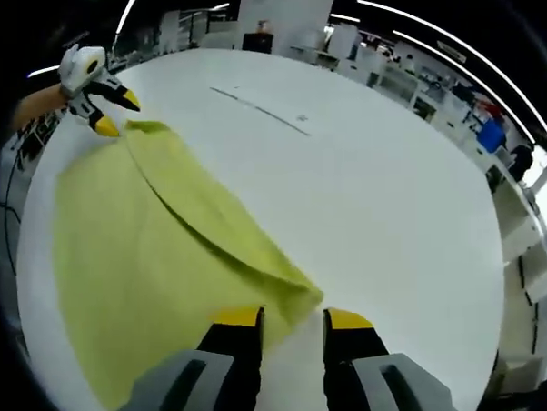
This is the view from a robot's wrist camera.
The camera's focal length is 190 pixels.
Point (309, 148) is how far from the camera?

around 0.242 metres

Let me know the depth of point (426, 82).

around 3.364 metres

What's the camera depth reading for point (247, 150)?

around 0.225 metres

